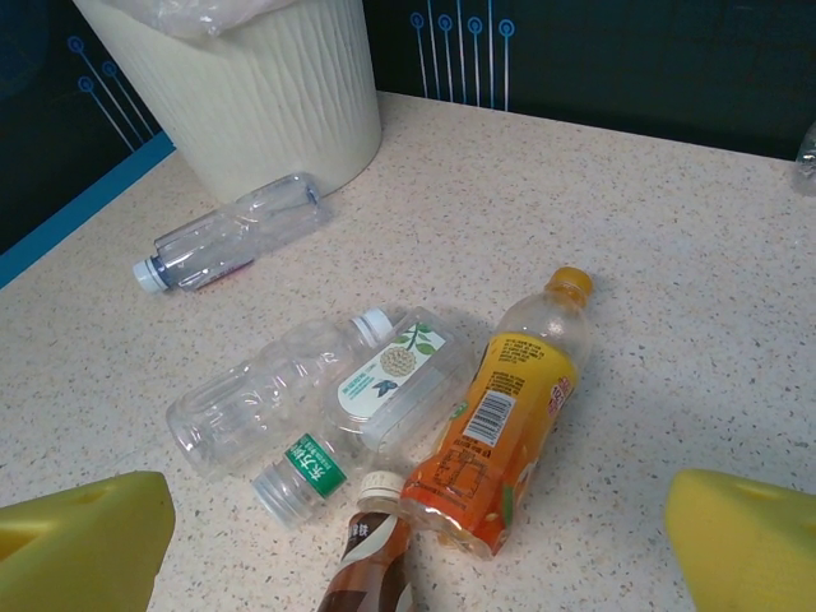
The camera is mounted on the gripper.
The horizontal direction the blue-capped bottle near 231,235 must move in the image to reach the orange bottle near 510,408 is right.
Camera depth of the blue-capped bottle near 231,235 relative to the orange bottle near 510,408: farther.
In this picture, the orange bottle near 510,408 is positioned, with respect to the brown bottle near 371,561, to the right.
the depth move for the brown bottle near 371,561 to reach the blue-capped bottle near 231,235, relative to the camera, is farther
